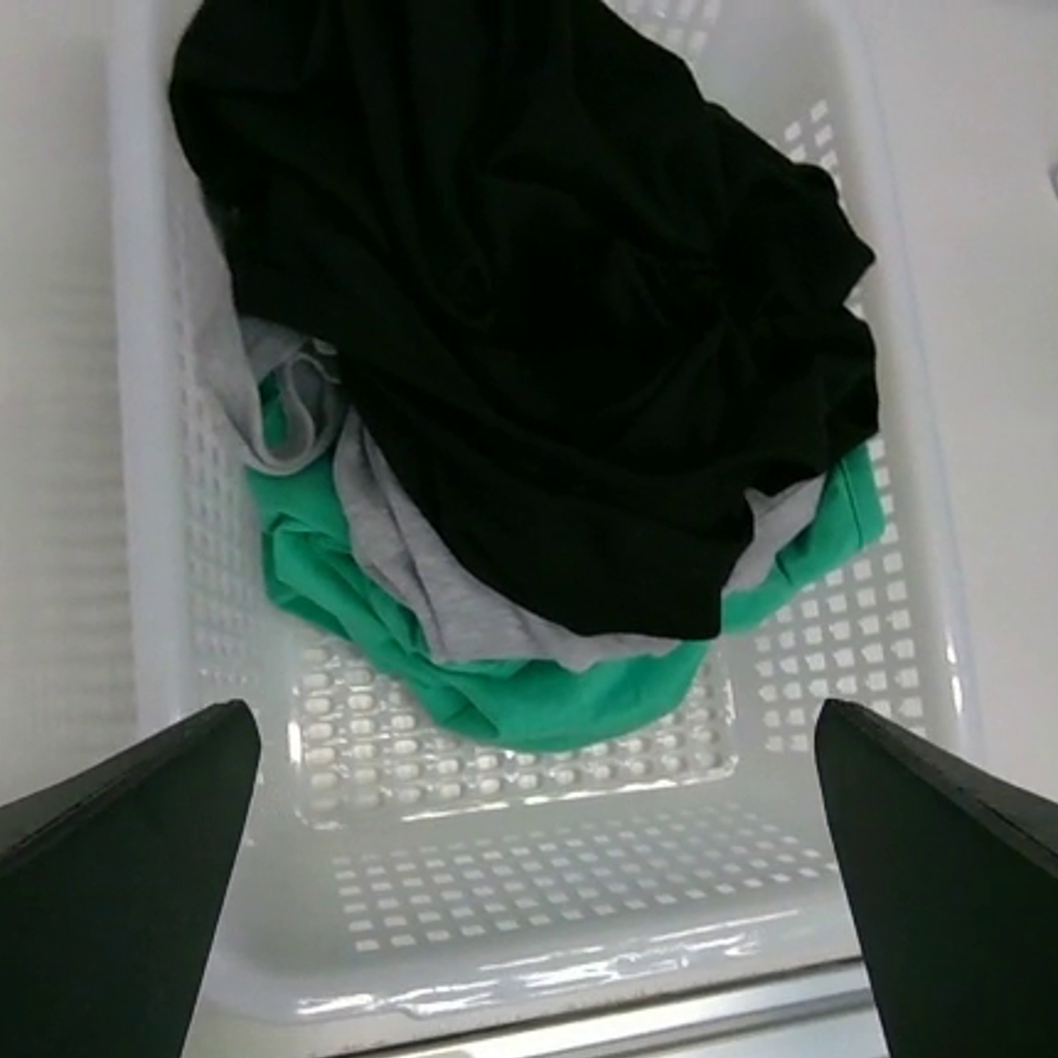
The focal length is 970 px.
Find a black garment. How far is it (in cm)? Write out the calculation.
Pixel: (574, 284)
Opposite edges: (371, 430), (669, 54)
Size in the image = √((669 − 371)² + (430 − 54)²) = 480 px
Real size ≈ 15.1 cm
Depth = focal length × real size ÷ size in the image = 970 × 15.1 ÷ 480 = 30.5 cm
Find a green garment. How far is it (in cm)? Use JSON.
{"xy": [508, 702], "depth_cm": 34.7}
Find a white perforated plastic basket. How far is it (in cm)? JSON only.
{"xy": [436, 884], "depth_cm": 31.8}
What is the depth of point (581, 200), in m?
0.283
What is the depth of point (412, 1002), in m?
0.264
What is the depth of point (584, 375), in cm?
28.2
